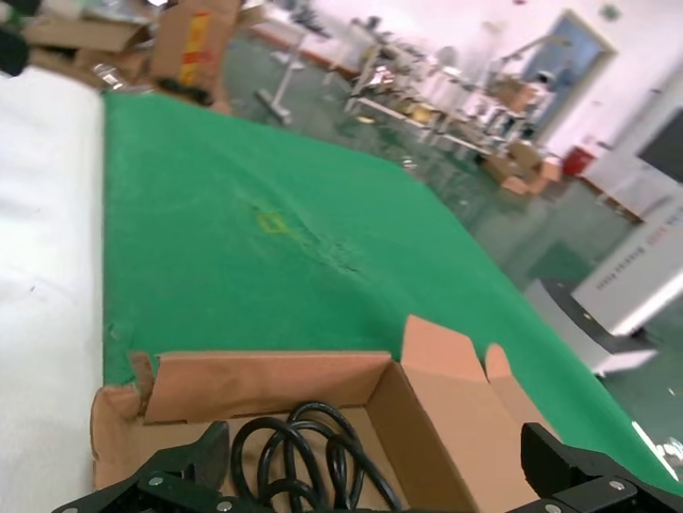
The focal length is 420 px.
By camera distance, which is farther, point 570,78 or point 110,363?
point 570,78

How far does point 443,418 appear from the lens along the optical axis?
0.314 meters

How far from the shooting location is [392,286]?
50.7 centimetres

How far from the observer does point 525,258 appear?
3190 mm

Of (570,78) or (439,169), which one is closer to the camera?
(439,169)

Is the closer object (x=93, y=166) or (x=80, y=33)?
(x=93, y=166)

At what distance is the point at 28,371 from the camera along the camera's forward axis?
25.3 cm

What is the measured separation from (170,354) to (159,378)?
0.015 m

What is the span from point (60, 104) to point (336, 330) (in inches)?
16.88

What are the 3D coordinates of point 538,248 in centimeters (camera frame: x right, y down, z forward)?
(162.3, -8.8, 347.5)

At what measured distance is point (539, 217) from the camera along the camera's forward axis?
419.6 cm

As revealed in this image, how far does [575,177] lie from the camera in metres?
6.131

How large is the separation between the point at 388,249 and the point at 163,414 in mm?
388

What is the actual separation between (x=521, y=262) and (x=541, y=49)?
3.386 m

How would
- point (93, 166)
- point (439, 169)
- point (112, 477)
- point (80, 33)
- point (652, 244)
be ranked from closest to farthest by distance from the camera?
1. point (112, 477)
2. point (93, 166)
3. point (80, 33)
4. point (652, 244)
5. point (439, 169)

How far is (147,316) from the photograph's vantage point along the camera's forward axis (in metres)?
0.315

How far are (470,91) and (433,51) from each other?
1.988 feet

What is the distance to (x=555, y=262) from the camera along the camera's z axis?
11.106 feet

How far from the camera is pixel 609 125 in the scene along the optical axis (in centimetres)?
580.7

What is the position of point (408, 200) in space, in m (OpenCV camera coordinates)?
(0.118, -0.107, 0.767)

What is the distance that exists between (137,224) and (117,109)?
240 mm

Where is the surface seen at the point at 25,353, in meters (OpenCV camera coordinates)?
(-0.201, 0.059, 0.260)

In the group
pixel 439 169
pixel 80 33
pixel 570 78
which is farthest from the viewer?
pixel 570 78
